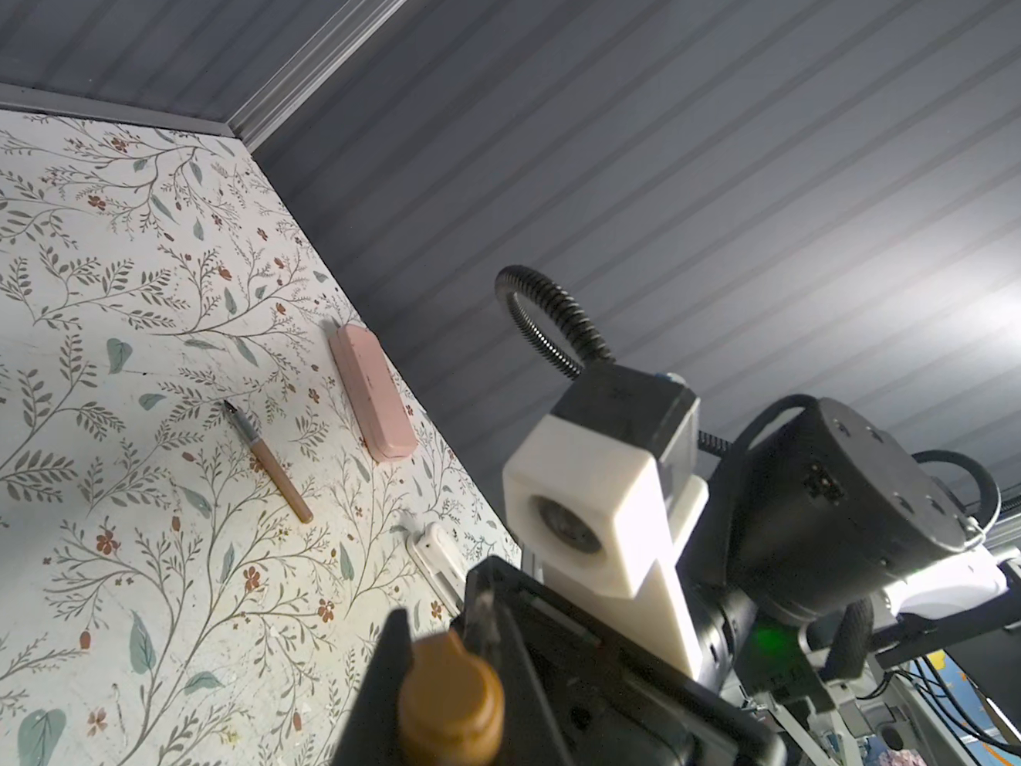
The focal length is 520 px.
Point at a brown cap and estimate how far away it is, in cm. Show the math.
Position in the image: (451, 698)
Edges: (398, 715), (502, 713)
Size in the image = sqrt((502 - 398)^2 + (715 - 713)^2) = 104 px
Actual size: about 1.3 cm
Distance = focal length * actual size / size in the image = 520 * 1.3 / 104 = 6.5 cm
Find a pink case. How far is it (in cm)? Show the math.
Position in the image: (368, 383)
Edges: (346, 325), (398, 460)
Size in the image = sqrt((398 - 346)^2 + (460 - 325)^2) = 145 px
Actual size: about 16.5 cm
Distance = focal length * actual size / size in the image = 520 * 16.5 / 145 = 59.2 cm
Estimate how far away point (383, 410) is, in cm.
60.5
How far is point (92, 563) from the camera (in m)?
0.296
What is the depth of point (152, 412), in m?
0.379
